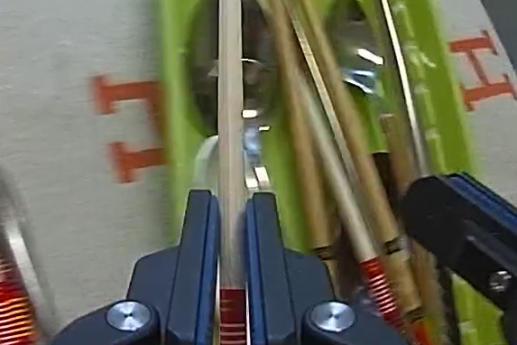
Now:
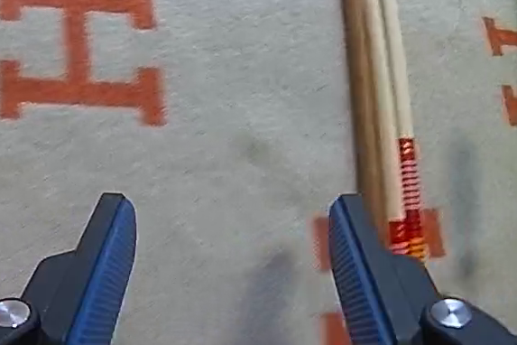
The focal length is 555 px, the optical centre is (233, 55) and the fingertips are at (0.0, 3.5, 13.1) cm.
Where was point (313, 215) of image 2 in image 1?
out of view
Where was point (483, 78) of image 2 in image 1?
[84, 140]
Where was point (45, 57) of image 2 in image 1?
out of view
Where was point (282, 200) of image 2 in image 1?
out of view
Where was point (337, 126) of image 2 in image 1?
out of view
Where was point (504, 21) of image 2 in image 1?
[123, 74]
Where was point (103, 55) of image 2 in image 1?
out of view
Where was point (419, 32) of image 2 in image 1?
[8, 110]
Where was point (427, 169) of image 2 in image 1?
[14, 236]
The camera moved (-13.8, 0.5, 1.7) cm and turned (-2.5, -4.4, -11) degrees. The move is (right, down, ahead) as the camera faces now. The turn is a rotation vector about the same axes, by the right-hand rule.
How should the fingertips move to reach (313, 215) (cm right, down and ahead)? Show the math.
Match in image 1: out of view, so can't triangulate
Estimated depth ≈ 15.5 cm
Right of the camera = (x − centre x) × depth / focal length = (313 − 233) × 15.5 / 555 = 2.2 cm
Down from the camera = (y − centre y) × depth / focal length = (215 − 55) × 15.5 / 555 = 4.5 cm
Offset = (right, down, depth) − fingertips = (2.2, 4.5, 15.5) − (0.0, 3.5, 13.1) = (2.2, 1.0, 2.4) cm
Between the fingers? no
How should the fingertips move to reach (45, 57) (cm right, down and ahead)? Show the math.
Match in image 1: out of view, so can't triangulate
Estimated depth ≈ 14.8 cm
Right of the camera ≈ -5.2 cm
Down from the camera ≈ 0.0 cm
Offset = (right, down, depth) − fingertips = (-5.2, 0.0, 14.8) − (0.0, 3.5, 13.1) = (-5.2, -3.5, 1.7) cm
Between the fingers? no
